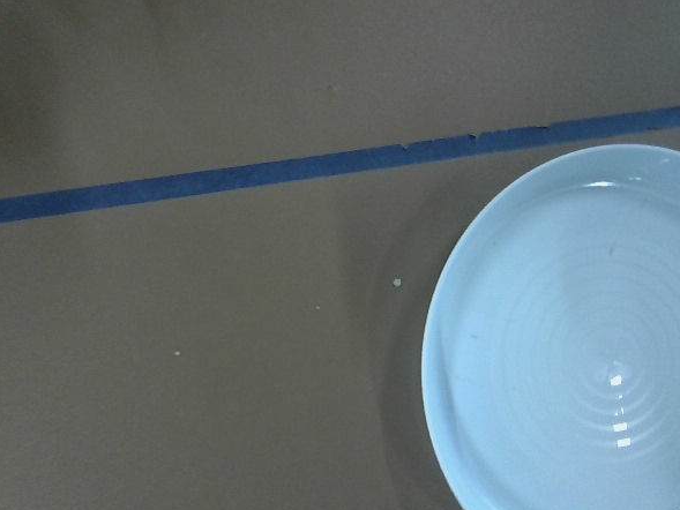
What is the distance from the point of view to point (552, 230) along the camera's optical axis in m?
0.235

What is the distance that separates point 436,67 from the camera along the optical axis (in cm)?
23.9

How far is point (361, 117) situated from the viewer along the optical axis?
233 mm

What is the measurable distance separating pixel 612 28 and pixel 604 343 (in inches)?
5.70

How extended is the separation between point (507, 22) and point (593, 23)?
0.042m

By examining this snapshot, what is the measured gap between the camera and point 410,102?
0.774ft

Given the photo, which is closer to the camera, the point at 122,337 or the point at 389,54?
the point at 122,337

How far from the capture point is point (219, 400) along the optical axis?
21.9cm

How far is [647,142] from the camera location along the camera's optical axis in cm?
25.0

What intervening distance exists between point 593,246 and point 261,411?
160mm

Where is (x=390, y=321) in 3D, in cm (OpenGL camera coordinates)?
(2.2, -2.8, -23.0)

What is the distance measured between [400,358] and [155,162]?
5.17 inches

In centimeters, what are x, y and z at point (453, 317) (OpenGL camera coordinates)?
(4.8, -2.7, -22.9)

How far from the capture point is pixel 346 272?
0.229 m

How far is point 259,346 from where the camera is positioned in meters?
0.222

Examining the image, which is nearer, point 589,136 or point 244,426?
point 244,426

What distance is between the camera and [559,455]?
9.20 inches

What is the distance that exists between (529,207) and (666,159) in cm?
6.4

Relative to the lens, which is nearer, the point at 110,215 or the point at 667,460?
the point at 110,215

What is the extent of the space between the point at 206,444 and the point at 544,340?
0.150 m

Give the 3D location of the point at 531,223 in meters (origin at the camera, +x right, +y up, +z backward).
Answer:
(0.083, 0.014, -0.234)
